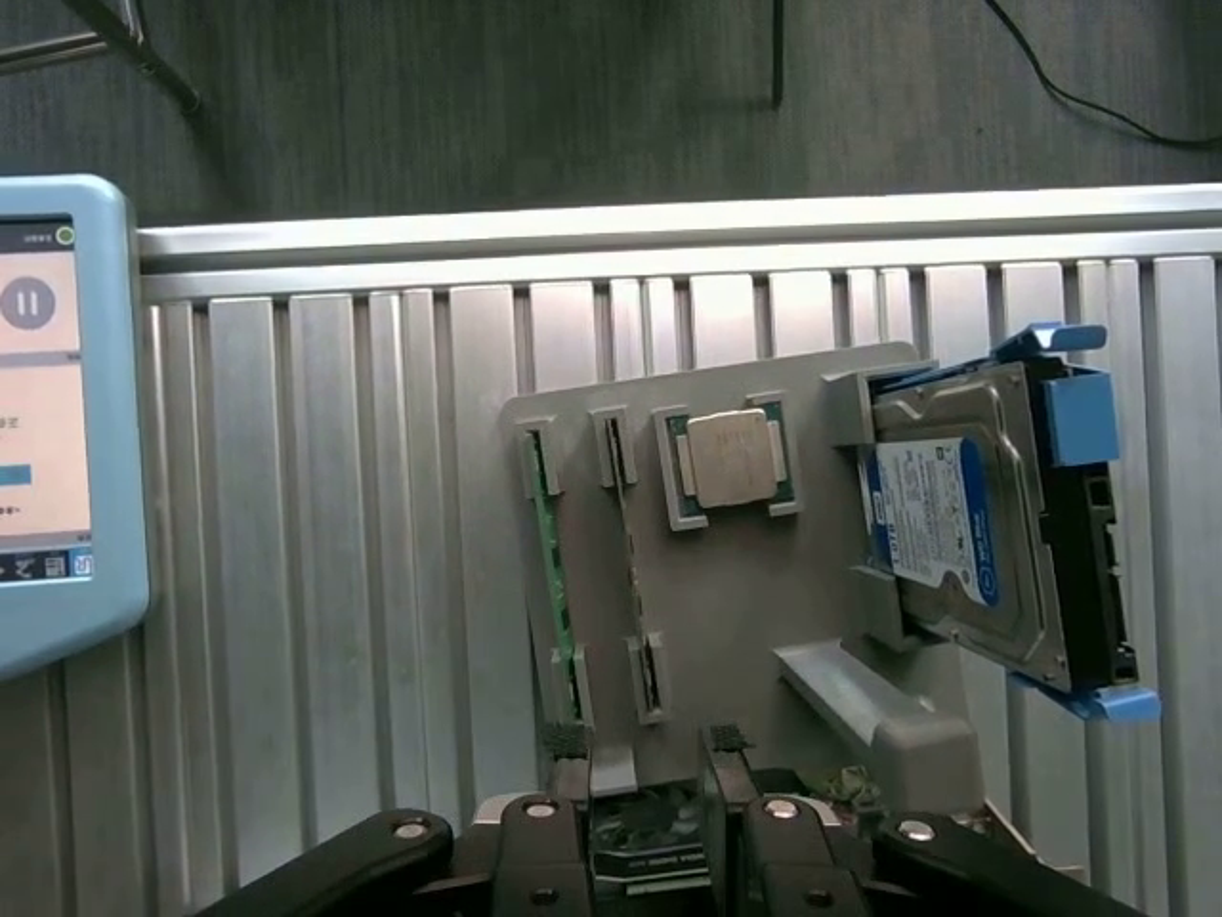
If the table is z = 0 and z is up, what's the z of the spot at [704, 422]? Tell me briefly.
It's 20 mm up.

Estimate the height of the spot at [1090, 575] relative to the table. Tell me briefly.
Its height is 155 mm.

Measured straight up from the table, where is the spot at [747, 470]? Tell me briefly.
Its height is 20 mm.

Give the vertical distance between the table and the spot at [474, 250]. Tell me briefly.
Its height is 0 mm.

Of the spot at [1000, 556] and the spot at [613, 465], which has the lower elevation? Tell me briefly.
The spot at [613, 465] is lower.

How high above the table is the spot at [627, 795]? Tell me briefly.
It's 35 mm up.

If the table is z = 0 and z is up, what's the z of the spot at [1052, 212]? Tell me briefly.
Its height is 0 mm.

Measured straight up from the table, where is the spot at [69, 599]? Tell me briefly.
Its height is 31 mm.

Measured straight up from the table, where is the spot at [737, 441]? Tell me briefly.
Its height is 20 mm.

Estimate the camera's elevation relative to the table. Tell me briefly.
It's 372 mm up.

